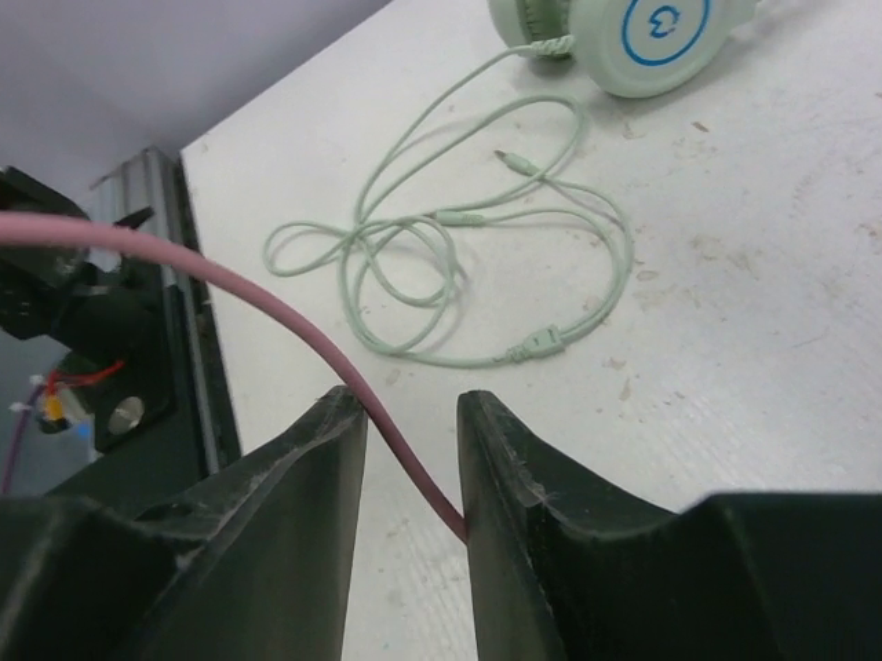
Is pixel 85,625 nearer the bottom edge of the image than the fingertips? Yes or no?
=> Yes.
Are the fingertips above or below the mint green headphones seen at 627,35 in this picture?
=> Below.
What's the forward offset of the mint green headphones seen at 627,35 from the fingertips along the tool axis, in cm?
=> 27.3 centimeters.
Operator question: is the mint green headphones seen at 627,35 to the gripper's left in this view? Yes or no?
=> No.
